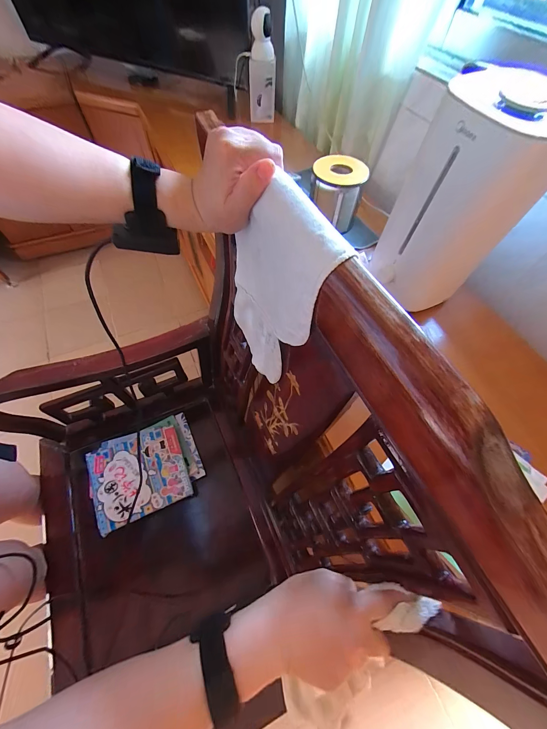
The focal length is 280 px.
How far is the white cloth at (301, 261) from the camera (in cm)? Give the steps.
Edges: (278, 167), (270, 382)
Real span ≈ 24.2 cm
Apparent span = √((278 - 270)² + (382 - 167)²) = 215 px
Depth = focal length · real span / apparent span = 280 · 24.2 / 215 = 31.5 cm
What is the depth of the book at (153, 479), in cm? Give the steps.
Edges: (89, 495), (185, 461)
Real span ≈ 24.1 cm
Apparent span = √((185 - 89)² + (495 - 461)²) = 102 px
Depth = focal length · real span / apparent span = 280 · 24.1 / 102 = 66.2 cm
